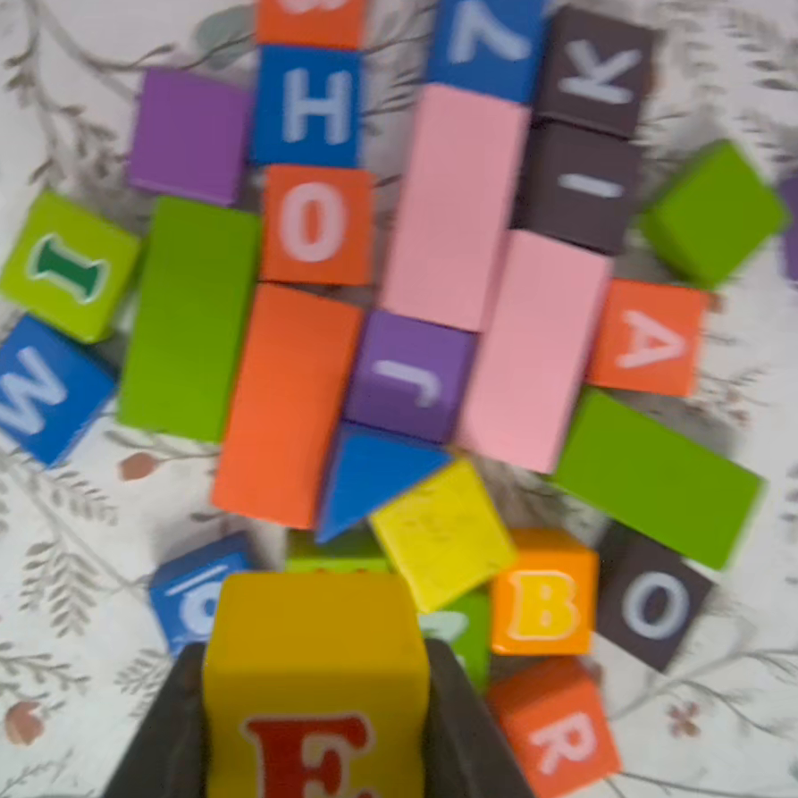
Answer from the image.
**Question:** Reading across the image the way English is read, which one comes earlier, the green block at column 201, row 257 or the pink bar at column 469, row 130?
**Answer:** the green block

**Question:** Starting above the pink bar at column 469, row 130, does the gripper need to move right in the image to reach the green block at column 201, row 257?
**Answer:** no

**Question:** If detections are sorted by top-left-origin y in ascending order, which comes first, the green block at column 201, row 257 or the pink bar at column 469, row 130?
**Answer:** the pink bar

